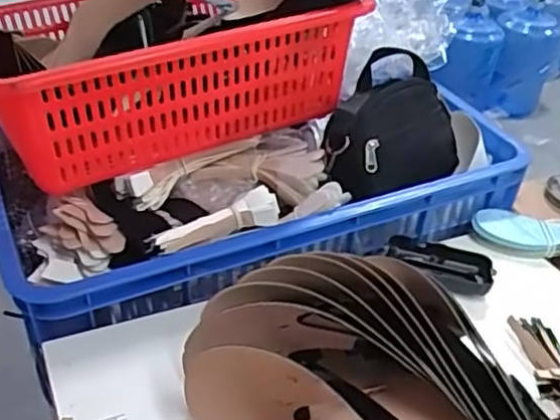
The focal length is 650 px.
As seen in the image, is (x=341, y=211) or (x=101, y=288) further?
(x=341, y=211)

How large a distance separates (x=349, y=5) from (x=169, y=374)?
39.2 centimetres

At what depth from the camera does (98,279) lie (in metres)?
0.57

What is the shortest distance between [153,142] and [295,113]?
174mm

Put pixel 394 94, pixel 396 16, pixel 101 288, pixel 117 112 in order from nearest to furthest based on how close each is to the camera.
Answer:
pixel 101 288, pixel 117 112, pixel 394 94, pixel 396 16

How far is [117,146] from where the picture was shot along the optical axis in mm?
630

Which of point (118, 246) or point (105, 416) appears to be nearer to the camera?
point (105, 416)

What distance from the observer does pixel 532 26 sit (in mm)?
2312

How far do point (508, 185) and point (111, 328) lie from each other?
47.6 centimetres

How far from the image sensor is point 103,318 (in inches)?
23.67

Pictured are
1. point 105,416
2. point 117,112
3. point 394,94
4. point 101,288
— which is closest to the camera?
point 105,416

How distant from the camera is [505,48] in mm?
2273

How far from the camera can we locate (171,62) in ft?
1.94

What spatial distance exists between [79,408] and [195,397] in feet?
0.32

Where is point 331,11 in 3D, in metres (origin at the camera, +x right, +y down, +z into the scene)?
(0.050, -0.196, 0.647)

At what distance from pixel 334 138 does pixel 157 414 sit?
13.58 inches

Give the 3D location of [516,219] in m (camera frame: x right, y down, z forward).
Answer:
(0.268, 0.011, 0.745)

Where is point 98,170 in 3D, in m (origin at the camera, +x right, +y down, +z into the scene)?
(-0.178, -0.039, 0.636)

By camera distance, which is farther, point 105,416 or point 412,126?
point 412,126

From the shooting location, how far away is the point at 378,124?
0.71 meters

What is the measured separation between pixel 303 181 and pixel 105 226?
0.21 m

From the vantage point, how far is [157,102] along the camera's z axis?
62.9 cm

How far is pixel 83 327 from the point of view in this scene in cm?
58.3
